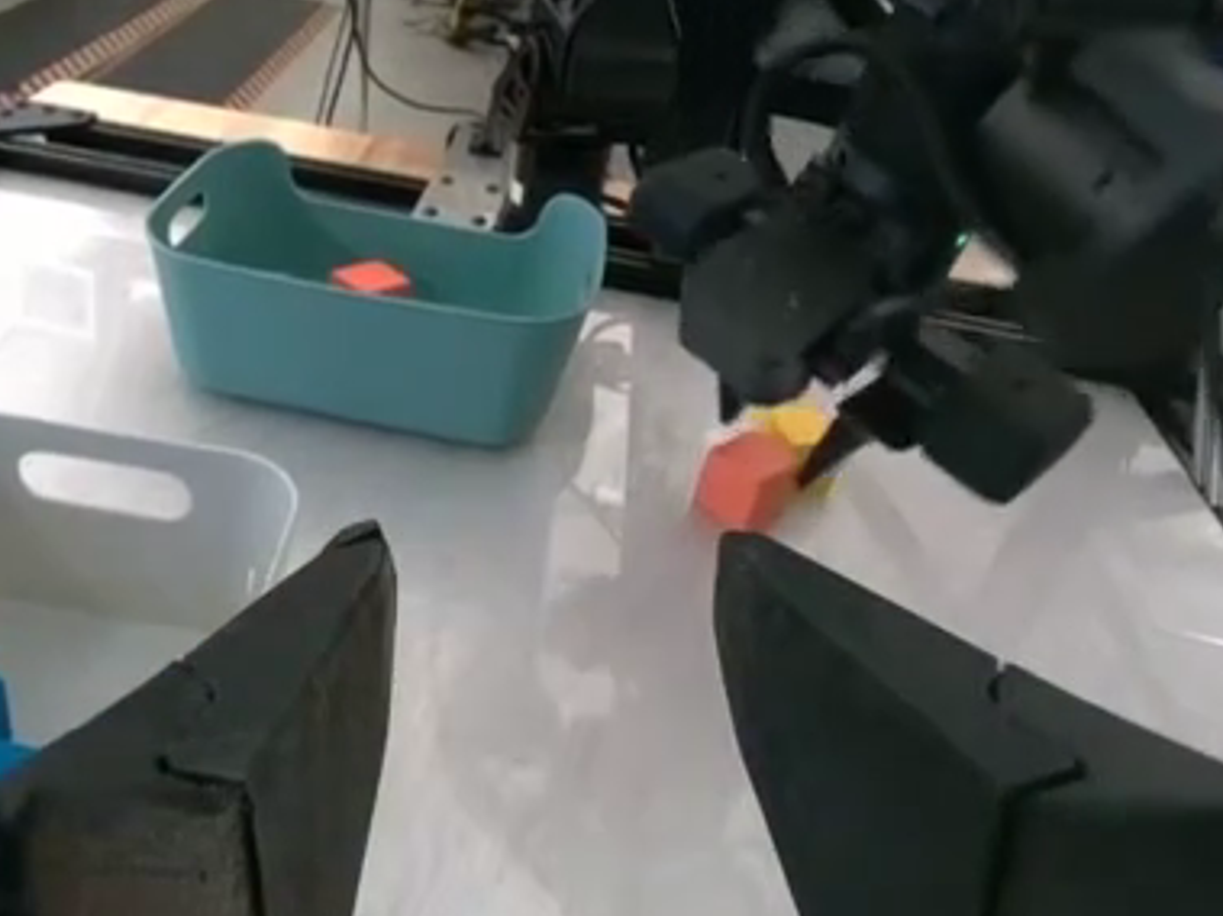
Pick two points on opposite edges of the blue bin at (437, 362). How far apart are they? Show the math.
Actual span ≈ 19.2 cm
Opposite edges: (152, 253), (577, 332)
Apparent span = √((577 − 152)² + (332 − 253)²) = 432 px
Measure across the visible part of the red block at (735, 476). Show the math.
Actual span ≈ 4.5 cm
Opposite edges: (701, 468), (795, 492)
Apparent span = √((795 − 701)² + (492 − 468)²) = 97 px
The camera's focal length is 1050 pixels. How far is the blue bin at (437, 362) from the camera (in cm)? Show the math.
Distance from the camera = focal length × actual span ÷ apparent span = 1050 × 19.2 ÷ 432 = 46.7 cm
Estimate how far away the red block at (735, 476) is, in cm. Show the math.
Distance from the camera = focal length × actual span ÷ apparent span = 1050 × 4.5 ÷ 97 = 48.7 cm
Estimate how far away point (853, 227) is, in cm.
35.6
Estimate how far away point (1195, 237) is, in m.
0.27
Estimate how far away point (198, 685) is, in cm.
7.0
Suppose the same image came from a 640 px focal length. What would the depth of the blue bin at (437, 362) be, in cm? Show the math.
Distance from the camera = focal length × actual span ÷ apparent span = 640 × 19.2 ÷ 432 = 28.4 cm
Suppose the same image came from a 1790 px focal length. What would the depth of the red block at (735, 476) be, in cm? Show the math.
Distance from the camera = focal length × actual span ÷ apparent span = 1790 × 4.5 ÷ 97 = 83.0 cm
